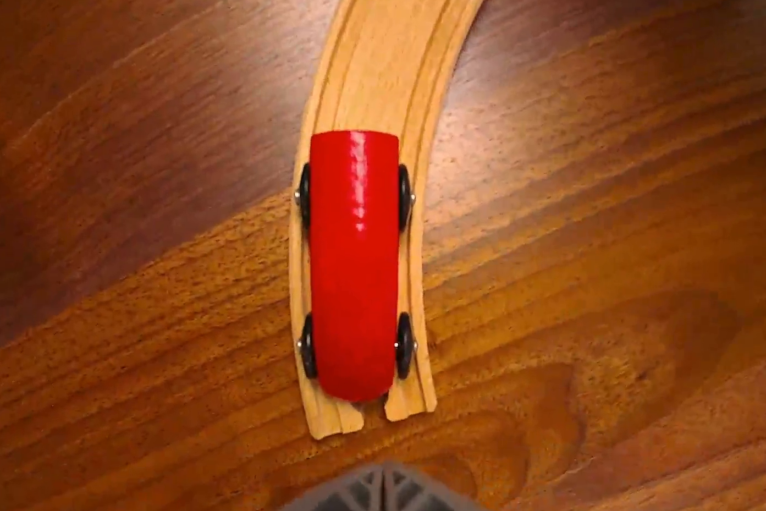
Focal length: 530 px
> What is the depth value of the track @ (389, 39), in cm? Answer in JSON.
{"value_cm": 16}
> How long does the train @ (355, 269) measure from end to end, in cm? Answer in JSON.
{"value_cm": 7}
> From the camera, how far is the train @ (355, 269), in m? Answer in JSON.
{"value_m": 0.14}
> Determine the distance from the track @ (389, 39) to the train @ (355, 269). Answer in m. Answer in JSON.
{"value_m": 0.07}
